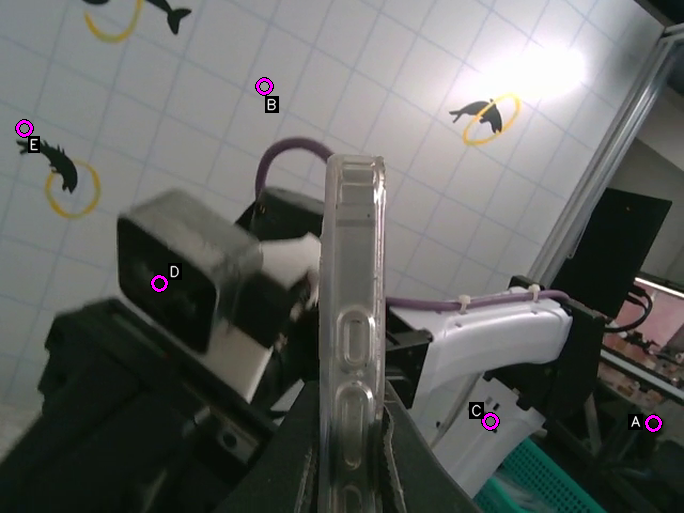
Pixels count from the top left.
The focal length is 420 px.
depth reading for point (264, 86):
59 cm
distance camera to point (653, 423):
266 cm
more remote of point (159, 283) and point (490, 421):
Point (490, 421)
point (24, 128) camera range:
54 cm
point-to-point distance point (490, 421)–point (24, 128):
66 cm
